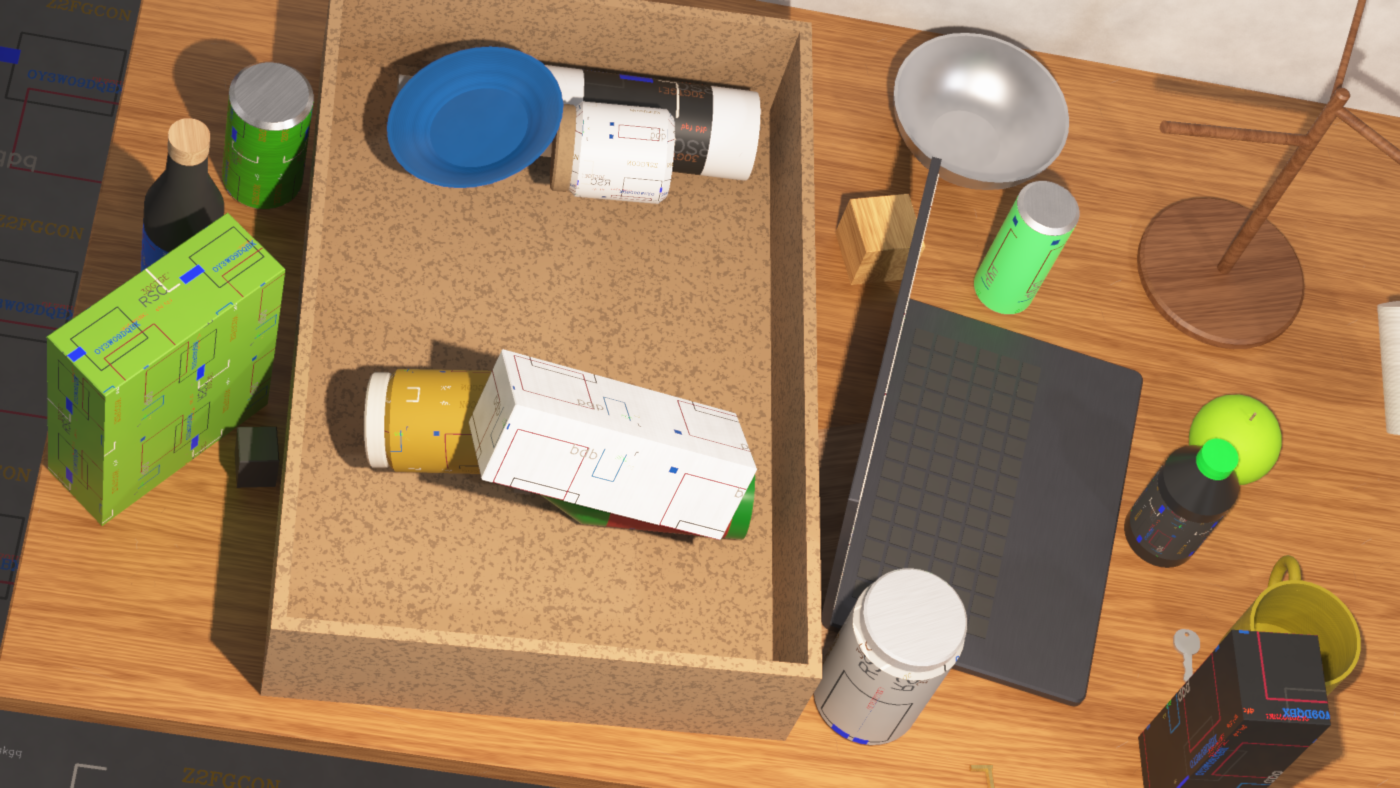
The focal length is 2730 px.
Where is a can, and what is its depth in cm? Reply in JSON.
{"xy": [1026, 247], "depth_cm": 224.2}
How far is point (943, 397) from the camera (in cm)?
226.3
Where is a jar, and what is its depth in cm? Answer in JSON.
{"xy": [613, 152], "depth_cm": 219.2}
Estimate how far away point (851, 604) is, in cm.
215.0
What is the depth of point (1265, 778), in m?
2.048
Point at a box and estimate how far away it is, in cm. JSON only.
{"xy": [1239, 715], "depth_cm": 195.6}
